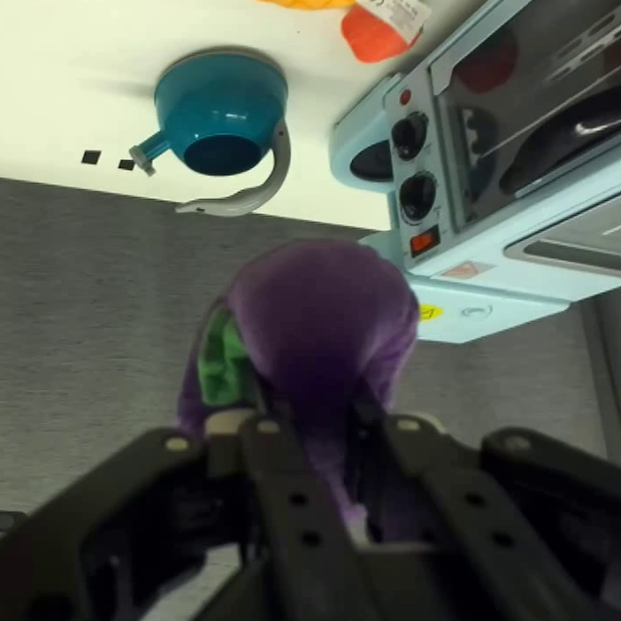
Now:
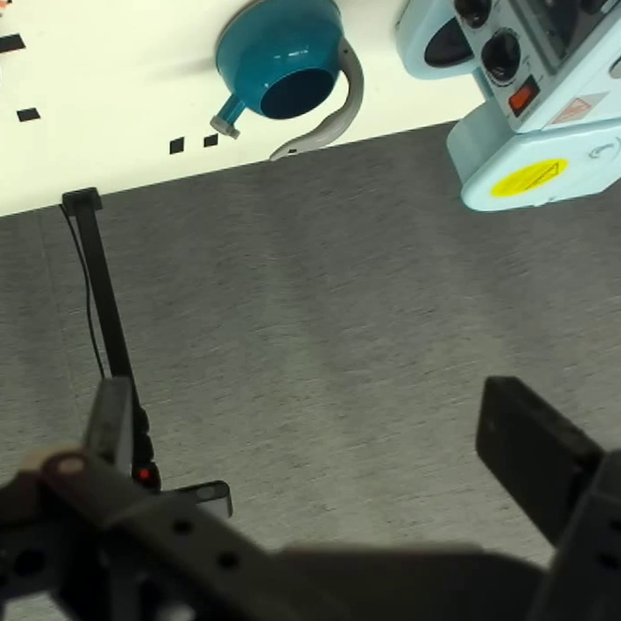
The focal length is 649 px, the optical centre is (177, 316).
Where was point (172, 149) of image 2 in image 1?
[86, 159]
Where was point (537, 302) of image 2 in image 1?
hidden
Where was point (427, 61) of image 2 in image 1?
[352, 169]
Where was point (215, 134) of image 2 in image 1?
[132, 160]
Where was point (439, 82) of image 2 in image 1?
[356, 192]
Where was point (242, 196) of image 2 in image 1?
[146, 222]
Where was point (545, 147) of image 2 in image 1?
[428, 293]
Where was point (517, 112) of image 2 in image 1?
[415, 254]
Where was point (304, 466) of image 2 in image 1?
hidden
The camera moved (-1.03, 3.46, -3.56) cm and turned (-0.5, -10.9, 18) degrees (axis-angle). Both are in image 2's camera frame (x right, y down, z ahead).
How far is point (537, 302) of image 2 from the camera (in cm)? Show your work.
In image 1: hidden, so can't triangulate
Depth by eye ≈ 117.6 cm
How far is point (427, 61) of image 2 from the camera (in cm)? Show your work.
In image 1: (352, 169)
Lens distortion: small
Corrected for the turn = (352, 169) rotated by (0.5, 10.9, -18) degrees = (431, 83)
Disparity in y = 83 − 61 = 22 px
Pixels from centre = 83 − 316 = -233 px
Depth = (focal length × move down − pixels from centre × move ahead) / disparity = (649 × 3.46 − (-233) × (-3.56)) / 22 = (2245.54 − 829.48) / 22 = 1416.06 / 22 = 64.4 cm
